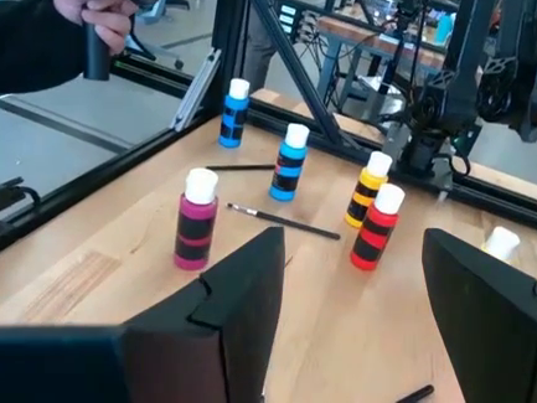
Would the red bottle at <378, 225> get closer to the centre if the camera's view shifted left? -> No.
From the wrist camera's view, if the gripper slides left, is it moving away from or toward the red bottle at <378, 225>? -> Away from.
